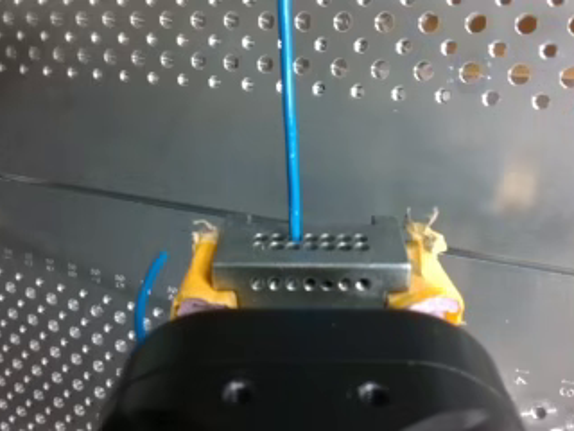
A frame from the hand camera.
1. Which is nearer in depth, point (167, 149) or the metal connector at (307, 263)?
the metal connector at (307, 263)
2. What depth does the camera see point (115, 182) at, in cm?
33.2 cm
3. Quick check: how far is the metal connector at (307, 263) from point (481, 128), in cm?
15.0 cm
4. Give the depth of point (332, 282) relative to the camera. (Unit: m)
0.117 m
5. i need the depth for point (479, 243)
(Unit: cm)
24.4 cm
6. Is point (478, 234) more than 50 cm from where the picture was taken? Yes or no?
no
